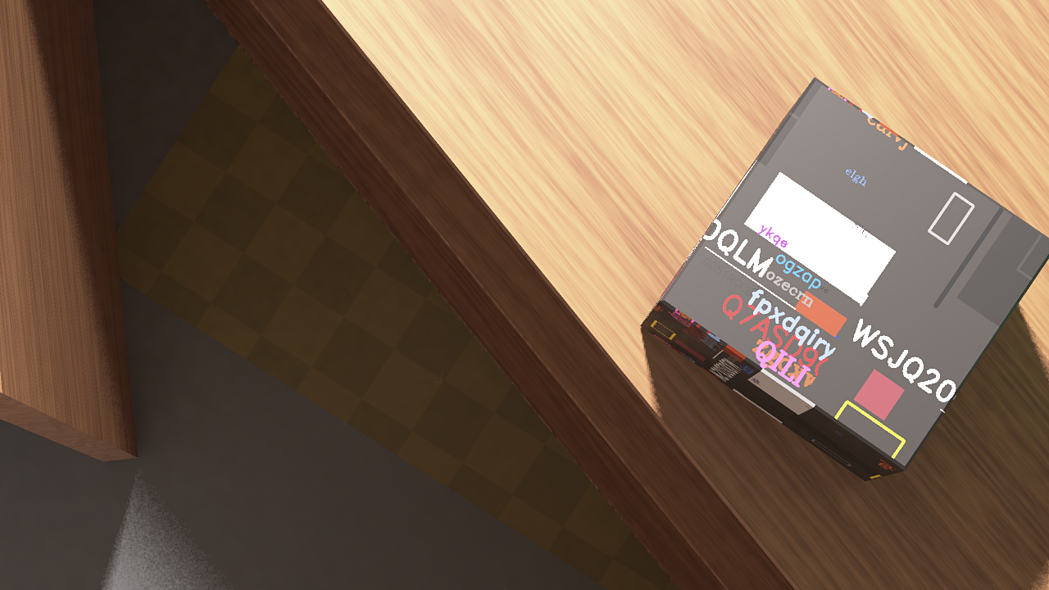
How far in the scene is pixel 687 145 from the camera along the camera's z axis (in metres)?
0.86

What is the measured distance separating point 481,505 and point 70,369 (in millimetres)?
267

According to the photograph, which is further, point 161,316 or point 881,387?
point 161,316

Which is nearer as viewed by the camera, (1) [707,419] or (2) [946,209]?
(2) [946,209]

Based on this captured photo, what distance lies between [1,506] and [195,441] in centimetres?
8.2

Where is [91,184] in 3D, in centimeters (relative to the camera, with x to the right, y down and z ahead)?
(-16.5, -4.2, 117.9)

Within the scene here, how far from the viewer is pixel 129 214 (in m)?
1.27

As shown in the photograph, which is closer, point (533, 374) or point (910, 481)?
point (910, 481)

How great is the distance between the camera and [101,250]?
1190 millimetres

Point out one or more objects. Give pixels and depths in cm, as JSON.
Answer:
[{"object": "box", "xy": [849, 285], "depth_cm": 78.7}]

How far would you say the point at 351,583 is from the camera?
1.25 meters

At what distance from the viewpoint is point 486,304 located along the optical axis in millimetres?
1257

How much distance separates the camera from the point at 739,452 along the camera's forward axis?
85.7cm

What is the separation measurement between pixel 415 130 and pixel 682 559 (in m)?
0.27

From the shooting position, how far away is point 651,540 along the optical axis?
1.25 m

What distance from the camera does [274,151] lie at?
127.0cm

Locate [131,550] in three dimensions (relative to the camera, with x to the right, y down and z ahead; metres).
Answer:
(-0.159, 0.103, 1.253)

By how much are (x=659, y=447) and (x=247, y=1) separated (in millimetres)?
315
